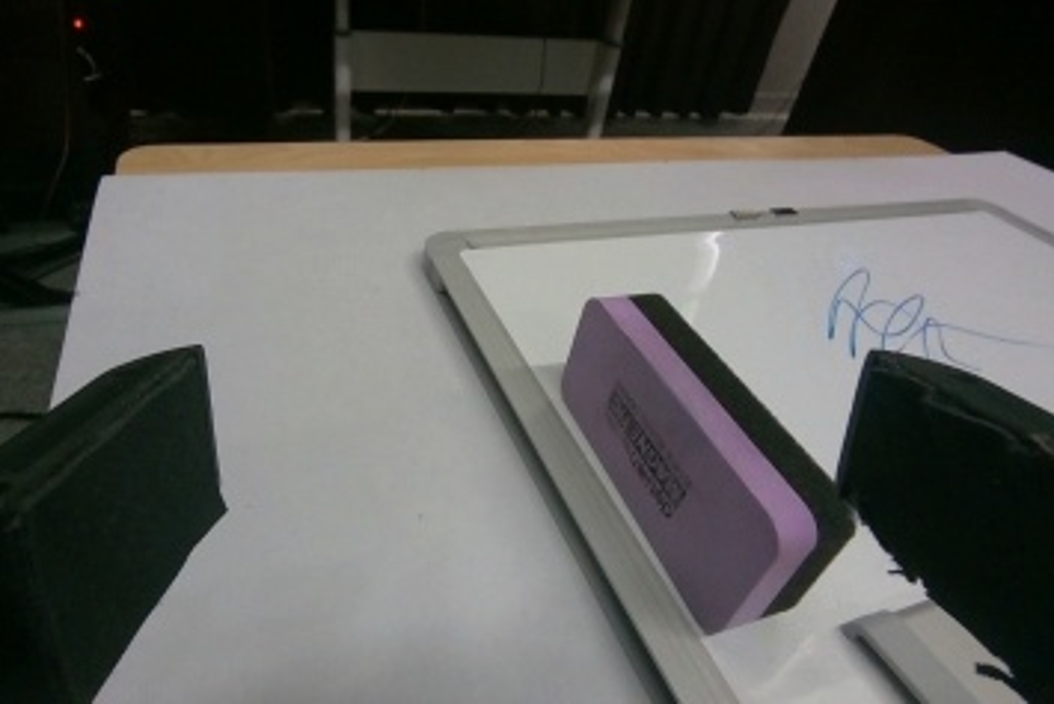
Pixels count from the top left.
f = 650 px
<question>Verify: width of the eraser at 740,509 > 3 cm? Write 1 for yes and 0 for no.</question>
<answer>1</answer>
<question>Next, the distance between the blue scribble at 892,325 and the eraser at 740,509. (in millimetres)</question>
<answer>233 mm.</answer>
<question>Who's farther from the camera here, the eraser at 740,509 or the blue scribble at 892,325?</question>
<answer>The blue scribble.</answer>
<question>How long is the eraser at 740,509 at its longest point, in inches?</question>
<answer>4.4 in.</answer>
